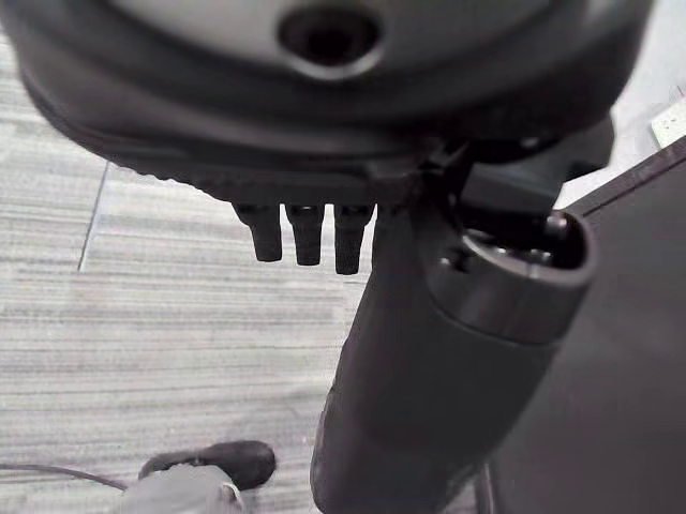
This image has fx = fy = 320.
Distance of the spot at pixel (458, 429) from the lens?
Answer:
9 centimeters, roughly.
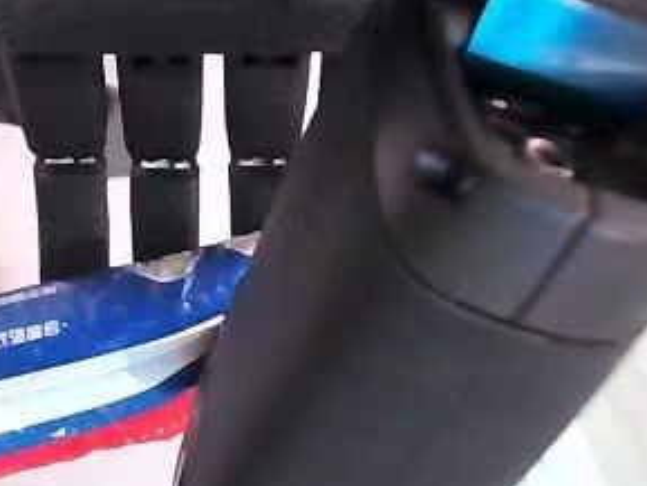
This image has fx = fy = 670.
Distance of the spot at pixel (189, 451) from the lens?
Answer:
9 centimeters, roughly.
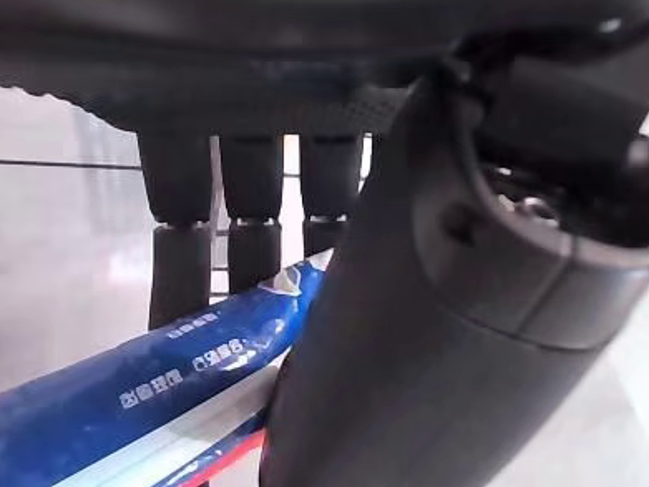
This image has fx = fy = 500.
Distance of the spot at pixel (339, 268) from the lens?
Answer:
6 centimeters, roughly.
